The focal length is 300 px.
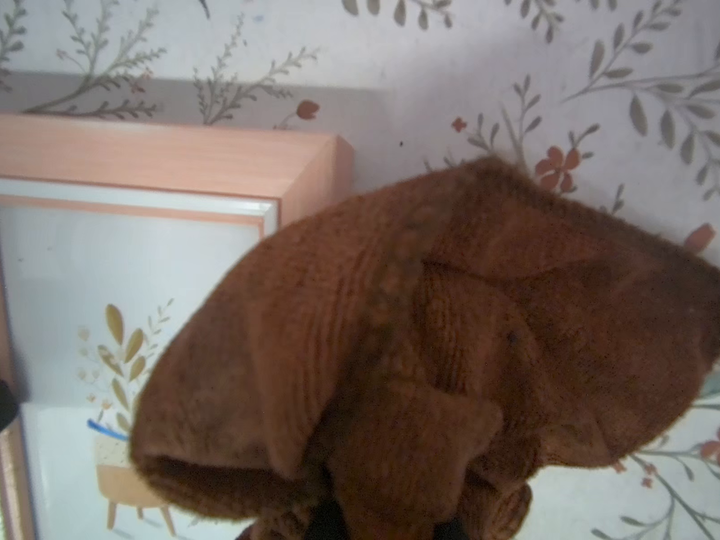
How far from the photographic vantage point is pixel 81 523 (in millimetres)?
146

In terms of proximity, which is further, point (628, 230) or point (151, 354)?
point (151, 354)

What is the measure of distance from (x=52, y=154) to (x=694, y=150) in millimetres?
191

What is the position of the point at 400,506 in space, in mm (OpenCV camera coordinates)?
(9, 46, 63)

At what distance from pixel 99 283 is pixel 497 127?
0.496 feet

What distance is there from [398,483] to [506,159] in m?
0.086

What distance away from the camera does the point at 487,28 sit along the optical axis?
0.279ft

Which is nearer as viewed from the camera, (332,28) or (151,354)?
(332,28)

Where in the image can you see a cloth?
[423, 326]

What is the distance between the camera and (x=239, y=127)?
10.3 cm

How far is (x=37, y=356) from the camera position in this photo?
5.24 inches

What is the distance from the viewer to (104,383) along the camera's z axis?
13.0 centimetres

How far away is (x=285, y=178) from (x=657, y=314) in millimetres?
114

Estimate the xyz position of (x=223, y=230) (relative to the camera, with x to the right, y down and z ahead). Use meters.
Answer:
(-0.046, -0.013, 0.107)

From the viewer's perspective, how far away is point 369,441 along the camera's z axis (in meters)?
0.064

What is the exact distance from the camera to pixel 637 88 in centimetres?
8.1

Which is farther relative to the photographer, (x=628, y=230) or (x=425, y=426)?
(x=628, y=230)

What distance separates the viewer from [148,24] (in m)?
0.102
